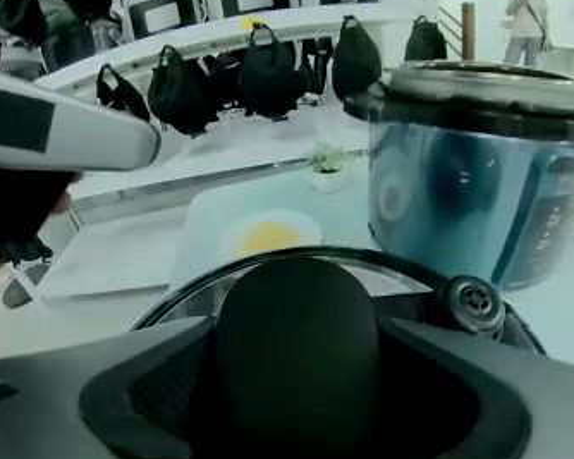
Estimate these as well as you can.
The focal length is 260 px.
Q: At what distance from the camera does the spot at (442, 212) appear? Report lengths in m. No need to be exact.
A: approx. 0.21 metres
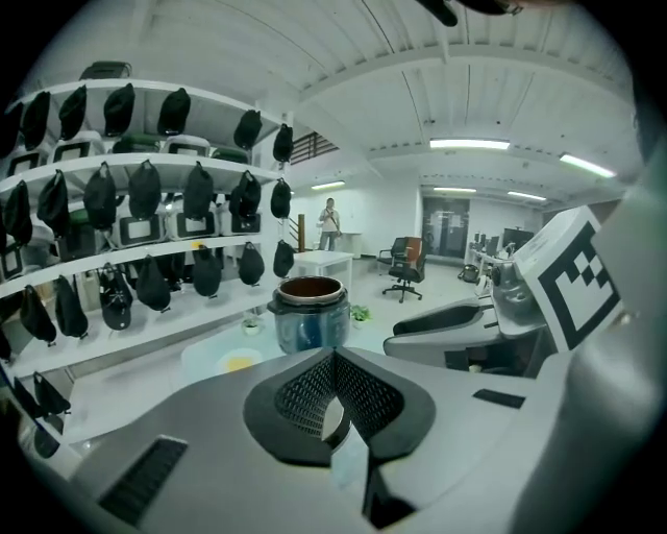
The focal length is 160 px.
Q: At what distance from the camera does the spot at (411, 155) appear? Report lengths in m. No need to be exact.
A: approx. 2.61 metres
